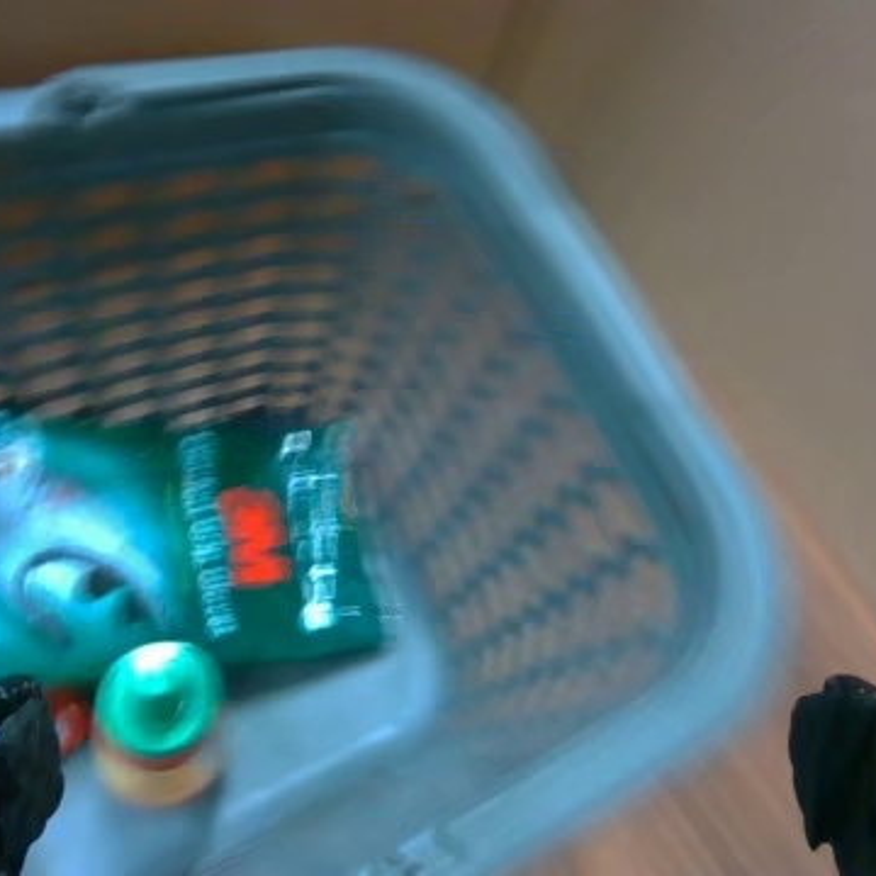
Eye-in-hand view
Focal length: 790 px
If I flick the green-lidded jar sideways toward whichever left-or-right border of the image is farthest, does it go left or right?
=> Right.
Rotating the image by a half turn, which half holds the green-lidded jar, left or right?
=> Right.
